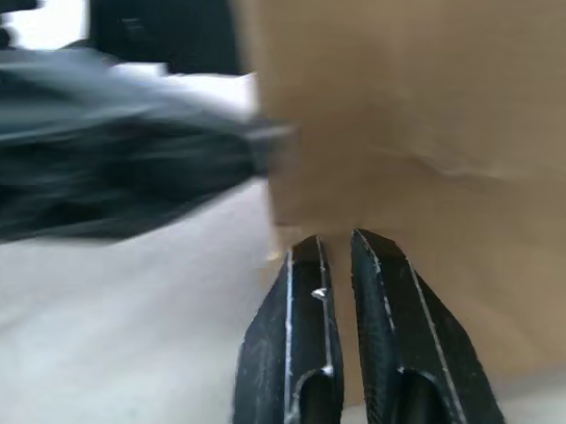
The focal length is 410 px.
**Question:** Is the spot at pixel (381, 26) more in the foreground than the spot at pixel (28, 372)?
**Answer:** Yep.

**Question:** How far is the spot at pixel (395, 149) from me, looking through this camera?
**Answer:** 88 millimetres.

**Question:** depth from camera for the spot at pixel (290, 27)
**Answer:** 75 millimetres.

